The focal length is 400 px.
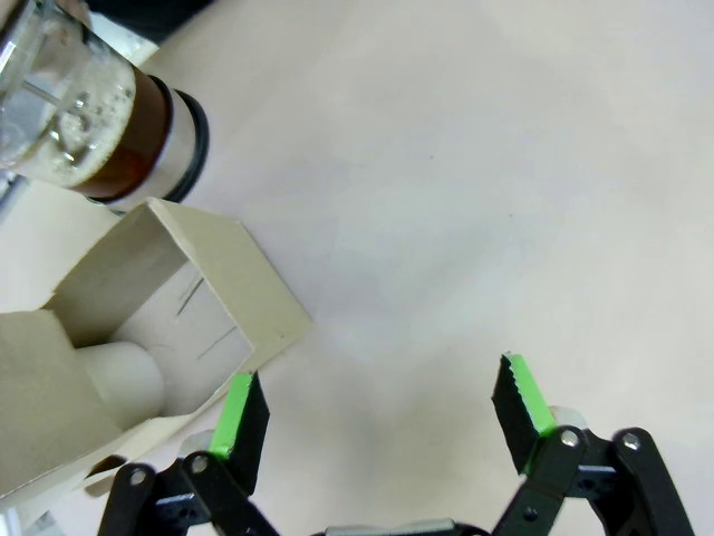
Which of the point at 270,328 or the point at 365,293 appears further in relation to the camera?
the point at 365,293

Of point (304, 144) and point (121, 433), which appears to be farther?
point (304, 144)

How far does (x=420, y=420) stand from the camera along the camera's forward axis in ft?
0.756

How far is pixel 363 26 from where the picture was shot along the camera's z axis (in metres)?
0.247

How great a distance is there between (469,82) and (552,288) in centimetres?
14.0

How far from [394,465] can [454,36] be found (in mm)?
282

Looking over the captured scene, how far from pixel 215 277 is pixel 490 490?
20.6 cm

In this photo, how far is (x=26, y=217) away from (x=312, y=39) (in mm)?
303

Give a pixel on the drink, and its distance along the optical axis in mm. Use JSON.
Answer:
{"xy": [132, 151], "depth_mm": 201}

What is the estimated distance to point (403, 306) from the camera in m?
0.235

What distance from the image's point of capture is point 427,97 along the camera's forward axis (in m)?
0.238

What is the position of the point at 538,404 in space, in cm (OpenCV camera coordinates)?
(5.2, 3.8, 10.5)

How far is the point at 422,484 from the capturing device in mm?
228

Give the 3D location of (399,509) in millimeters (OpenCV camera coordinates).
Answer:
(28, 151, 229)

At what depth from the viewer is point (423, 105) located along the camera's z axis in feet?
0.782

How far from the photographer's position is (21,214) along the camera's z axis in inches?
11.38

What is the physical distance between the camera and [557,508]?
0.065 m
